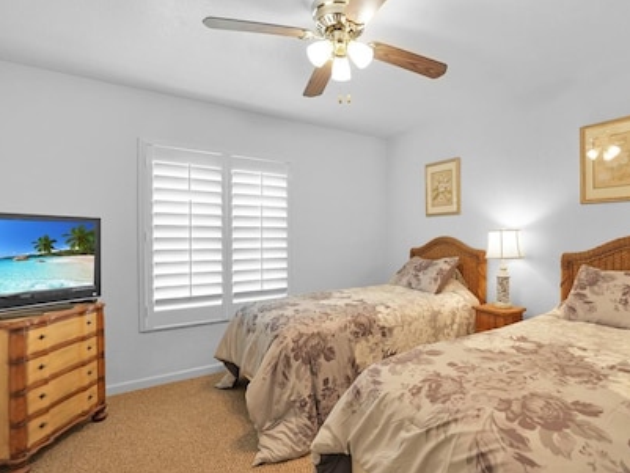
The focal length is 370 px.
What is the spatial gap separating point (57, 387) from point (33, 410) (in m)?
0.18

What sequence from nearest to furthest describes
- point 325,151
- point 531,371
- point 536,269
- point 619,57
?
point 531,371
point 619,57
point 536,269
point 325,151

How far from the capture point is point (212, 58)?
2730 millimetres

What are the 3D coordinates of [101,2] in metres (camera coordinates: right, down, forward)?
(-1.08, -1.23, 2.20)

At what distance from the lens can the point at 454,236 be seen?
3653 millimetres

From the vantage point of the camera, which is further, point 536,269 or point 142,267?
point 142,267

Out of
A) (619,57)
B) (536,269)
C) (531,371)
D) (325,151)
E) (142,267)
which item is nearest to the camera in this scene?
(531,371)

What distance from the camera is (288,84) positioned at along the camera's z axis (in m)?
3.05

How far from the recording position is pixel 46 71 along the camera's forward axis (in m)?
3.12

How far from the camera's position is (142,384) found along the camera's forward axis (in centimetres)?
332

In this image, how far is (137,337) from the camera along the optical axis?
3.35 metres

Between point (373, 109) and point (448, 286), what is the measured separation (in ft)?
6.06

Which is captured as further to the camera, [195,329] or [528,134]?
[195,329]

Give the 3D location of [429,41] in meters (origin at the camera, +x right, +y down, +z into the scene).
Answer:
(0.74, -1.21, 2.25)

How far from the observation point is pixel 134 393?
3.23m

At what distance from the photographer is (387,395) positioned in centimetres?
138

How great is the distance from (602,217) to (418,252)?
1.89 metres

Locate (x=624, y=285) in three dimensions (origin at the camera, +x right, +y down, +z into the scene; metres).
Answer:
(1.89, 0.30, 1.96)

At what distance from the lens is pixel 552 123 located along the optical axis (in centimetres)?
274

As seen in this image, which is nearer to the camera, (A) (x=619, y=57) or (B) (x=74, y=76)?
(A) (x=619, y=57)

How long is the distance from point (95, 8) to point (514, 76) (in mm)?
2690

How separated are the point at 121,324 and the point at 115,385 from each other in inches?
18.9

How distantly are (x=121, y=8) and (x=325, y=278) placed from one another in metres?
2.83
